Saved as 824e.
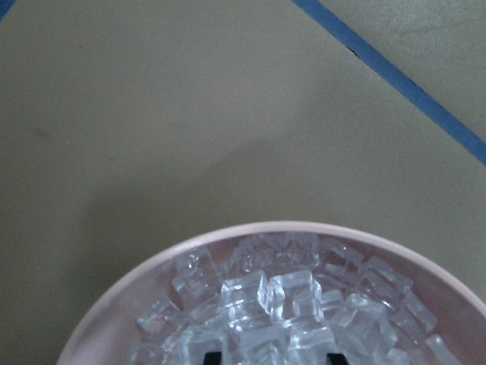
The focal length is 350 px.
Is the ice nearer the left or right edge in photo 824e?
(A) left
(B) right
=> (B)
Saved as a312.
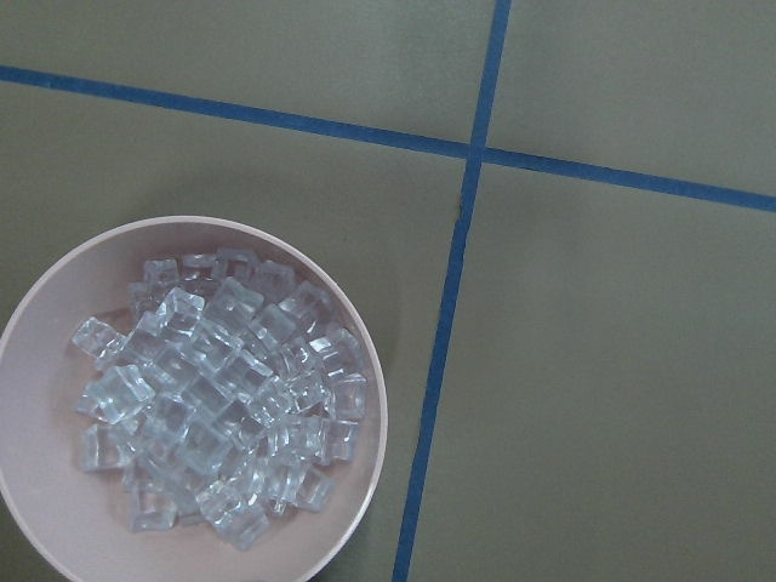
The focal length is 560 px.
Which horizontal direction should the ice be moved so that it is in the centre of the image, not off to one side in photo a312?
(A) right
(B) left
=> (A)
